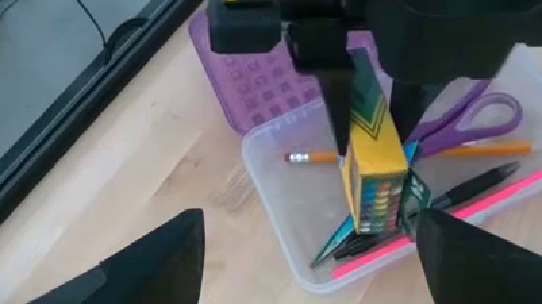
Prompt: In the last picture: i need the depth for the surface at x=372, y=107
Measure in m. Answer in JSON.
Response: {"value_m": 0.252}

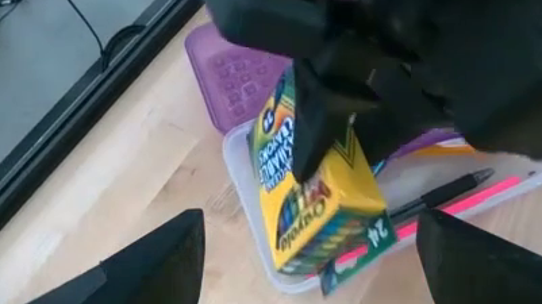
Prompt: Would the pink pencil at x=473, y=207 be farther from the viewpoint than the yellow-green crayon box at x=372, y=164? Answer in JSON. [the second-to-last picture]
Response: {"value": true}

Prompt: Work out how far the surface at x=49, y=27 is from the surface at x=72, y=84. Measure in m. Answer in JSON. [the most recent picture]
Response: {"value_m": 0.462}

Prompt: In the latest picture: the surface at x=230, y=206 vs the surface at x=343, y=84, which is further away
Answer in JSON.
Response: {"value": "surface at x=230, y=206"}

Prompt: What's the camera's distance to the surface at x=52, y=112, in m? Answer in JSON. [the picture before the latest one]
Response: {"value_m": 1.804}

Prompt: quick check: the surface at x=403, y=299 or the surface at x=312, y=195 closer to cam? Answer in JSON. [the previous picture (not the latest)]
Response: {"value": "surface at x=403, y=299"}

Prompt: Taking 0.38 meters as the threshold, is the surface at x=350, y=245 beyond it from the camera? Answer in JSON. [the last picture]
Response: {"value": false}

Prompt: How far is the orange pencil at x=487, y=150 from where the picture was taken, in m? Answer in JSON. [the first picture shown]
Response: {"value_m": 0.312}

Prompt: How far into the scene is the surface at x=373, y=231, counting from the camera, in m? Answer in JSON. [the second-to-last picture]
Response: {"value_m": 0.278}

